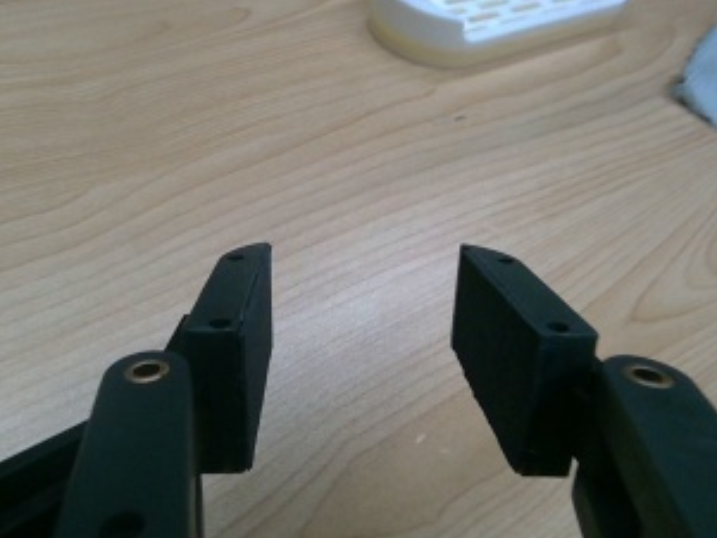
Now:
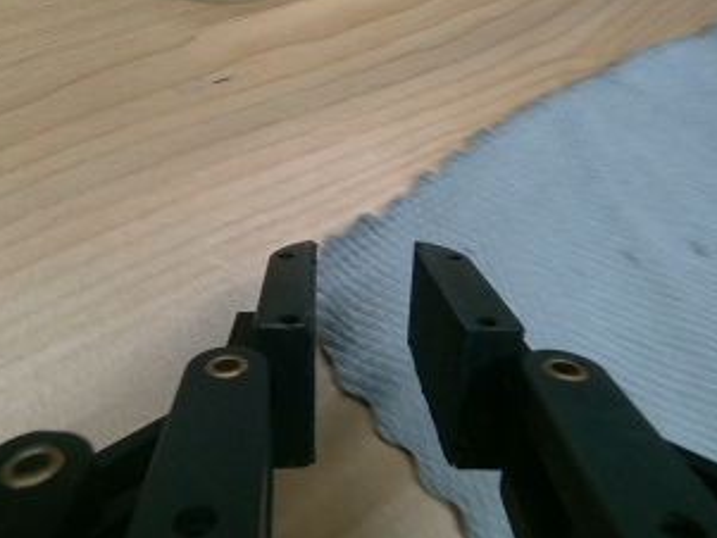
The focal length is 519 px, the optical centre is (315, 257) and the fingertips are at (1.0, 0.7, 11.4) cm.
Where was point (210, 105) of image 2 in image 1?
[456, 133]
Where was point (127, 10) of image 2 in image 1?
[386, 72]
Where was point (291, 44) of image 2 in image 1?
[499, 96]
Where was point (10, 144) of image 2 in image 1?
[340, 150]
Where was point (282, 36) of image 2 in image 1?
[492, 91]
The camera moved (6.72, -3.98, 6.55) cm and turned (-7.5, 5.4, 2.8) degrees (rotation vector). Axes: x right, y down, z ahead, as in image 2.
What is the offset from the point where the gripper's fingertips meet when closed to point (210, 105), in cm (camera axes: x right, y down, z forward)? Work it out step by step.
In image 1: (456, 133)
Lens distortion: small
Without the rotation = (456, 133) rotated by (7.5, -5.4, -2.8) degrees = (401, 56)
Parallax in x = 401 - 210 = 191 px
Pixels from centre = 401 - 315 = 86 px
Depth = (focal length · move right - pixels from centre · move ahead) / parallax = (519 · 6.72 - 86 · 6.55) / 191 = (3487.68 - 563.3) / 191 = 2924.38 / 191 = 15.3 cm
Right of the camera = (x - centre x) · depth / focal length = (210 - 315) · 15.3 / 519 = -3.1 cm
Down from the camera = (y - centre y) · depth / focal length = (105 - 257) · 15.3 / 519 = -4.5 cm
From the fingertips = (right, down, depth) - fingertips = (-3.1, -4.5, 15.3) - (1.0, 0.7, 11.4) = (-4.1, -5.2, 3.9) cm
Between the fingers? no
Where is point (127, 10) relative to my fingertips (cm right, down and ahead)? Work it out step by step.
In image 1: (386, 72)
Lens distortion: small
Without the rotation = (386, 72) rotated by (7.5, -5.4, -2.8) degrees = (328, -9)
Parallax in x = 328 - 127 = 201 px
Pixels from centre = 328 - 315 = 13 px
Depth = (focal length · move right - pixels from centre · move ahead) / parallax = (519 · 6.72 - 13 · 6.55) / 201 = (3487.68 - 85.15) / 201 = 3402.53 / 201 = 16.9 cm
Right of the camera = (x - centre x) · depth / focal length = (127 - 315) · 16.9 / 519 = -6.1 cm
Down from the camera = (y - centre y) · depth / focal length = (10 - 257) · 16.9 / 519 = -8.0 cm
From the fingertips = (right, down, depth) - fingertips = (-6.1, -8.0, 16.9) - (1.0, 0.7, 11.4) = (-7.1, -8.7, 5.5) cm
Between the fingers? no
